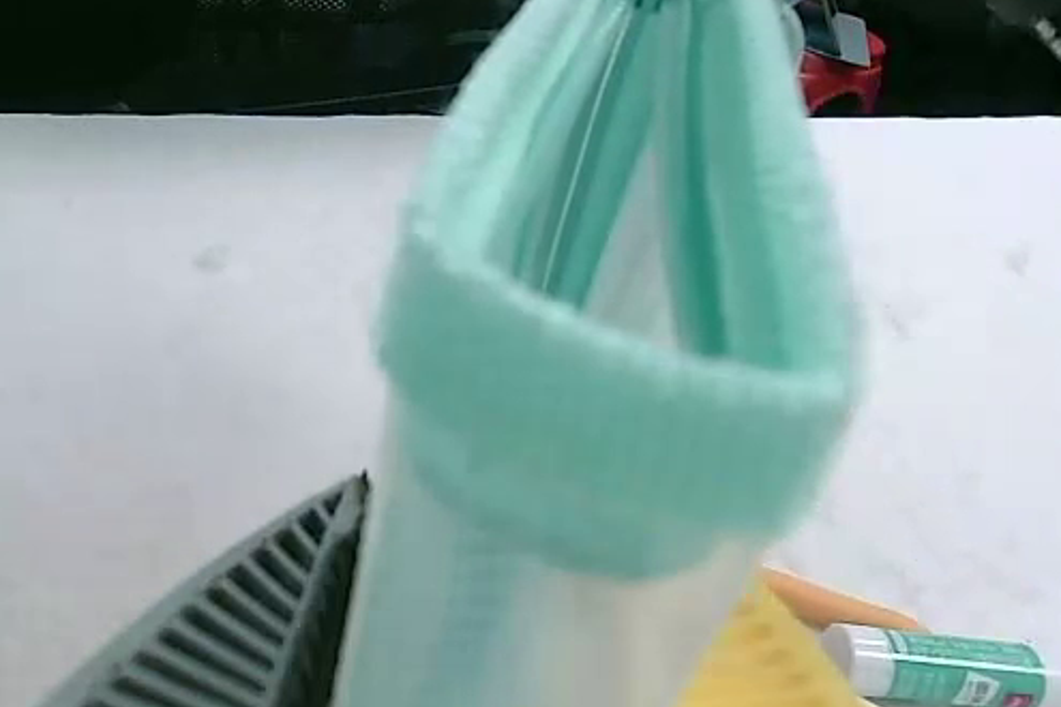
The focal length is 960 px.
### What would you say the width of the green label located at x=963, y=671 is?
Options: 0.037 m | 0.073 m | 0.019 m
0.019 m

